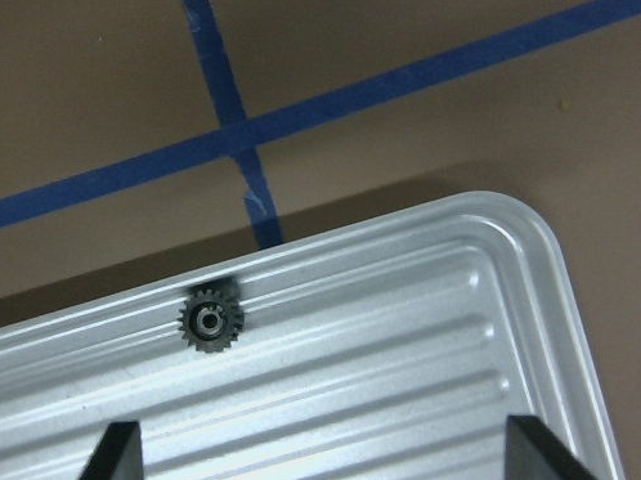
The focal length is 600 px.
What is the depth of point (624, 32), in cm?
21.2
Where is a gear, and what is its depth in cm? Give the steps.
Pixel: (211, 319)
Endpoints: (184, 306), (237, 336)
Span in pixels = √((237 - 184)² + (336 - 306)²) = 61 px
Actual span ≈ 2.1 cm
Distance from the camera = focal length × actual span / span in pixels = 600 × 2.1 / 61 = 20.7 cm
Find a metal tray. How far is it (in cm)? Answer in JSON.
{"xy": [408, 327], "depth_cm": 21.4}
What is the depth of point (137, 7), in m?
0.214
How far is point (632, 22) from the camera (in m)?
0.211
